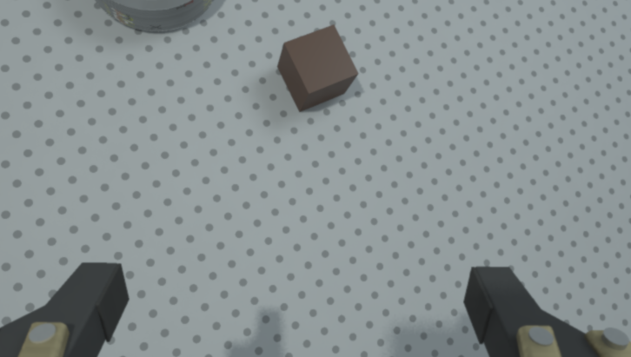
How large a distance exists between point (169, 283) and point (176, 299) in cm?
1.0

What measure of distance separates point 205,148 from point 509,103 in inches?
8.93

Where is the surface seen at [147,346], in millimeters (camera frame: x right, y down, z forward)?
(-99, 98, 280)

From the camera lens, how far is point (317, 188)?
0.319 metres

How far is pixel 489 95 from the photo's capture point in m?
0.359

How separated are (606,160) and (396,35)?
7.46 inches

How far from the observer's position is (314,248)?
0.311 meters

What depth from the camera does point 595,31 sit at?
390 millimetres

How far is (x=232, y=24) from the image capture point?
329 mm

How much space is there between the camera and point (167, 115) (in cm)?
30.8

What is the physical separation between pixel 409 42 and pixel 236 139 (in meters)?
0.148

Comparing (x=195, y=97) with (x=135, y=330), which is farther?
(x=195, y=97)

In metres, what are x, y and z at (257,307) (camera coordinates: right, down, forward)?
(-0.036, 0.080, 0.297)

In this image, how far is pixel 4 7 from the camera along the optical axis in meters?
0.301

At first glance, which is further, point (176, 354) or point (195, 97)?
point (195, 97)

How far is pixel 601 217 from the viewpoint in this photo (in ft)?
1.175
